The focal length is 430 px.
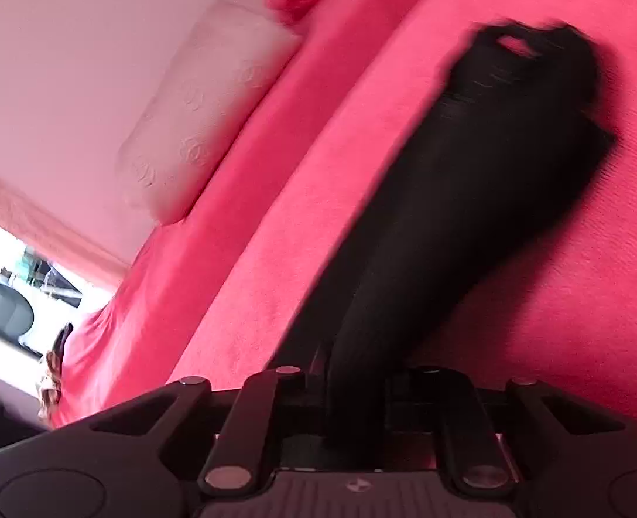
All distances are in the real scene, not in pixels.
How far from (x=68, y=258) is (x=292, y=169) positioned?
46.59 inches

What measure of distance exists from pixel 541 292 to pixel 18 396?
2.36 metres

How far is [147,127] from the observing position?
843 millimetres

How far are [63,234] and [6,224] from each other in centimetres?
25.6

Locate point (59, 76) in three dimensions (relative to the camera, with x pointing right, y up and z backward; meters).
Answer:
(-0.860, 0.577, -1.156)

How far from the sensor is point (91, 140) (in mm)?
1285

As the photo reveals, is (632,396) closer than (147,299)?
Yes

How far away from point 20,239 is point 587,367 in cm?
177.9

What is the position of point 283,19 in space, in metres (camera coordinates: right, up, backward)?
(-0.105, 0.631, -1.039)

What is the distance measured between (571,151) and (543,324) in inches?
1.94

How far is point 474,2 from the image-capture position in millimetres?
216

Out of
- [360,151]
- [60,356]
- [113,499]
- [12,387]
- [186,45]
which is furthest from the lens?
[12,387]

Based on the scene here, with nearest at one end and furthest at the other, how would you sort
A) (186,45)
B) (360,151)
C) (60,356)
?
(360,151)
(186,45)
(60,356)

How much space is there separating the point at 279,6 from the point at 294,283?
1.02m

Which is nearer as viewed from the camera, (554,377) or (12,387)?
(554,377)

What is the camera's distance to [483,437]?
66 mm

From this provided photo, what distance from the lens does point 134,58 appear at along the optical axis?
1188 millimetres

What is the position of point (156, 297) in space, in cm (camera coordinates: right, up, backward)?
(-33.6, -8.1, -85.9)

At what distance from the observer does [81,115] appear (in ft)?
4.06

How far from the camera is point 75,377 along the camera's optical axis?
1123 mm

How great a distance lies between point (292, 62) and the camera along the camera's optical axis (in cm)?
75.2

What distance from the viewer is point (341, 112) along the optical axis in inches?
12.25
